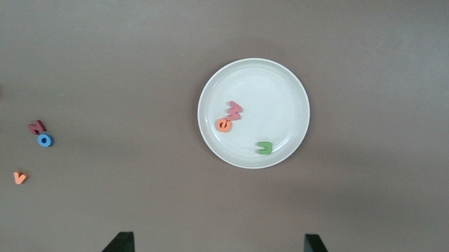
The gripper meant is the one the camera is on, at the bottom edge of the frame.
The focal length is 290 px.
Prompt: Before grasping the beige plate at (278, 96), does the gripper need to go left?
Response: nope

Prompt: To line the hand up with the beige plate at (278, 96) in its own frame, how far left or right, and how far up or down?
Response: 8.1 centimetres to the right; 8.8 centimetres up

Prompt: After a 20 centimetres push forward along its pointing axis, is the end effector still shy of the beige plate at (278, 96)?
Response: yep

